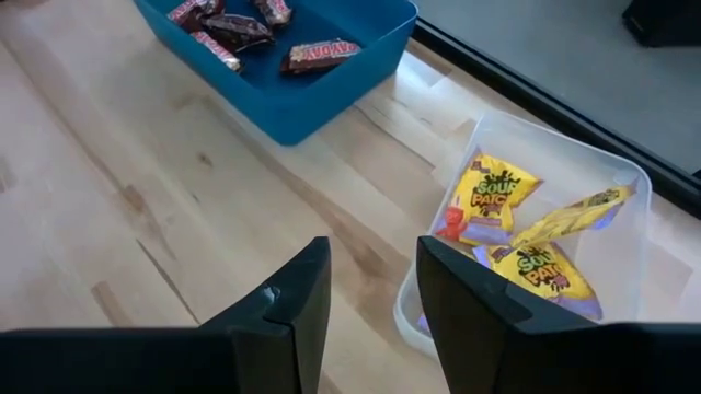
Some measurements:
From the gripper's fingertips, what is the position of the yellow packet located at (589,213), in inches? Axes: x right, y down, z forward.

6.2, -0.2, 5.5

